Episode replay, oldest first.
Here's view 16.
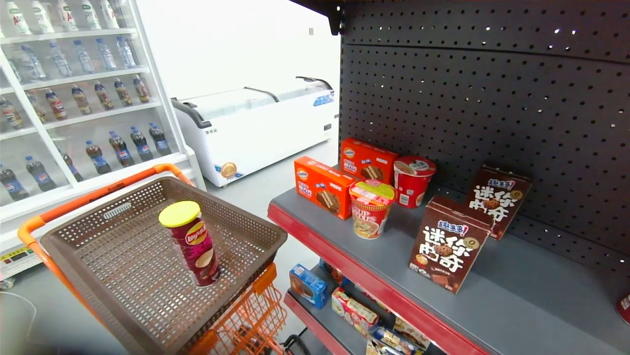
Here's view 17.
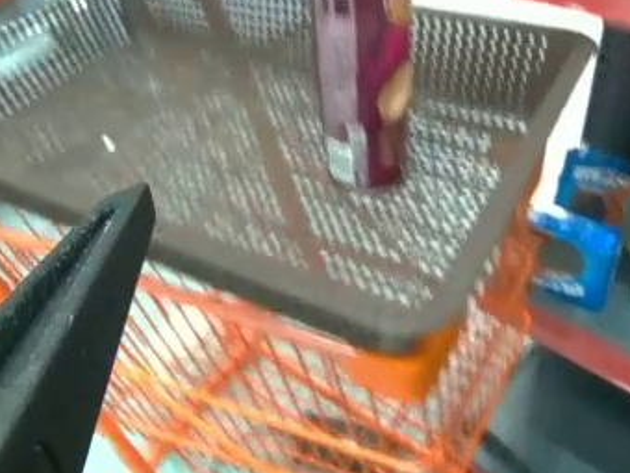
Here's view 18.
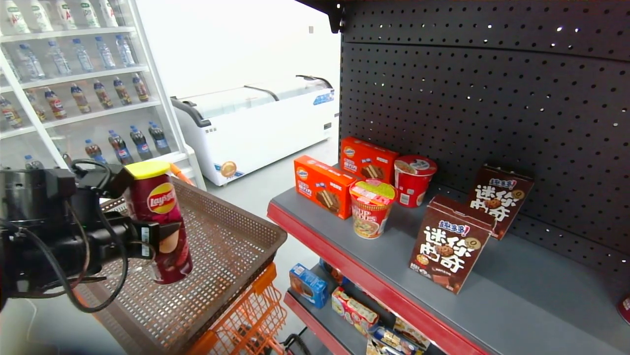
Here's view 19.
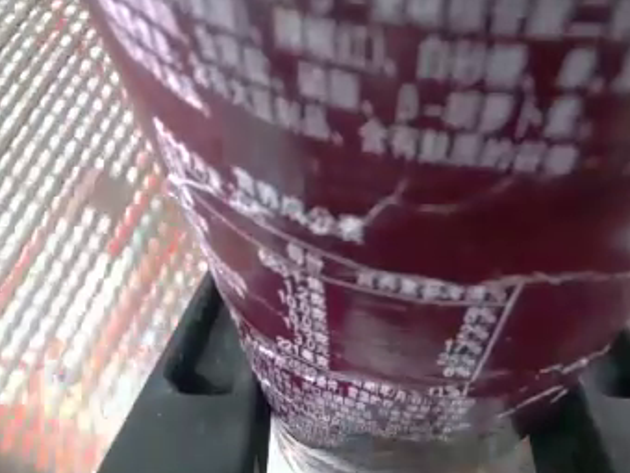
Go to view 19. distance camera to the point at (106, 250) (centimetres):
34.0
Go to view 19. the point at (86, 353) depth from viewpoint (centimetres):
33.8
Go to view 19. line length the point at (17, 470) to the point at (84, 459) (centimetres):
3.4
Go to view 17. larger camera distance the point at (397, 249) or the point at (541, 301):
point at (541, 301)
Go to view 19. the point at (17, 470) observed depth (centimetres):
31.6
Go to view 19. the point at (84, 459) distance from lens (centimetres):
31.9
